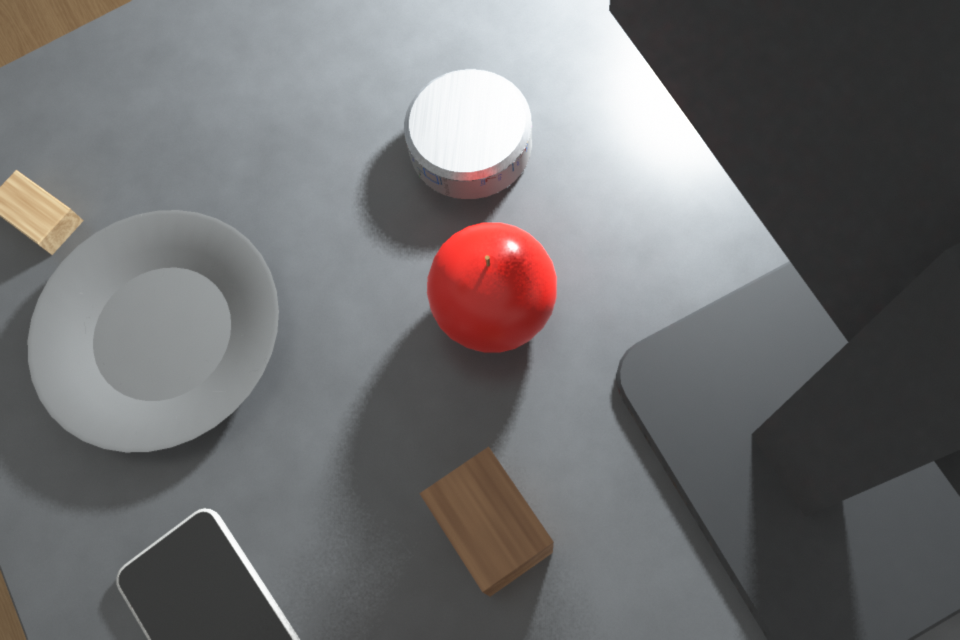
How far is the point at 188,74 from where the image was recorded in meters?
0.65

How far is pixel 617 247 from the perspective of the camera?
1.909 feet

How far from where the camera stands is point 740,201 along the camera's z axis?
58.7 cm

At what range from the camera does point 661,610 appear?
505mm

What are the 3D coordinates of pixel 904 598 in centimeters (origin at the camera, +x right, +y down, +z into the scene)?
(23.6, 15.5, 48.9)

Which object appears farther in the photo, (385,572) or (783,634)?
(385,572)

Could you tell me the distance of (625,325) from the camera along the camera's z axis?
564mm

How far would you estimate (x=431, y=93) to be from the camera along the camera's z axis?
1.937ft

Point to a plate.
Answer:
(153, 331)

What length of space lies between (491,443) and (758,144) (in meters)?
0.24

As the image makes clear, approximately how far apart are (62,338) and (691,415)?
40.5cm

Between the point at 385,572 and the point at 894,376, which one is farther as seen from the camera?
the point at 385,572

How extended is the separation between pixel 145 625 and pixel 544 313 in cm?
29.6

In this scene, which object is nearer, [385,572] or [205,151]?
[385,572]

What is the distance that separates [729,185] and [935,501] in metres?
0.23

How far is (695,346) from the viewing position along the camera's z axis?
54.5 centimetres

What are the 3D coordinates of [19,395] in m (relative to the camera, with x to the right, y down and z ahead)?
(-0.301, 0.049, 0.576)

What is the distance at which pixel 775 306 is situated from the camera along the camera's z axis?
55.0 cm
